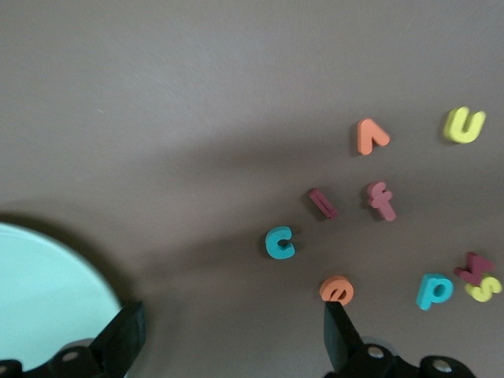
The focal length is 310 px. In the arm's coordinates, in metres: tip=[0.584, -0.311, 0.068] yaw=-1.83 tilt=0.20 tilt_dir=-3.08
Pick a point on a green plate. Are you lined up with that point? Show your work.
Green plate: pixel (47, 292)
Where the gripper would land: (234, 245)
Offset right in the picture ≈ -0.142 m
Offset up in the picture ≈ -0.028 m
Picture right, in the arm's axes = (cos(yaw), sin(yaw)) = (cos(-1.83), sin(-1.83)) = (-0.256, -0.967)
Picture up, in the arm's axes = (-sin(yaw), cos(yaw)) = (0.967, -0.256)
Move = offset right · picture right + offset up · picture up = -0.142 · (-0.256, -0.967) + (-0.028) · (0.967, -0.256) = (0.009, 0.144) m
Target = tip + move = (0.584, -0.311) + (0.009, 0.144) = (0.593, -0.167) m
Distance to move = √(0.009² + 0.144²) = 0.144 m
Lined up (within 0.02 m)? 0.144 ≥ 0.02, so no
